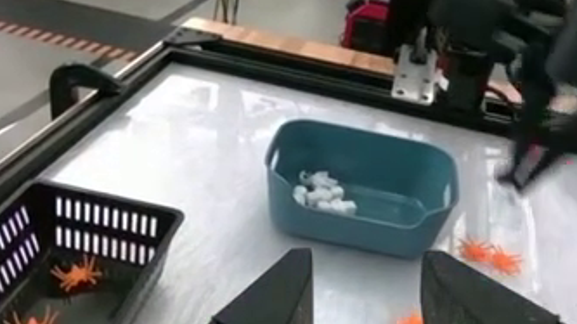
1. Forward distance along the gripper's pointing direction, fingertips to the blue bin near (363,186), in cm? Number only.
39.1
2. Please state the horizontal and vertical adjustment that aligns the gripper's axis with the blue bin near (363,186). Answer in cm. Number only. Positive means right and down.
[2.9, 13.1]
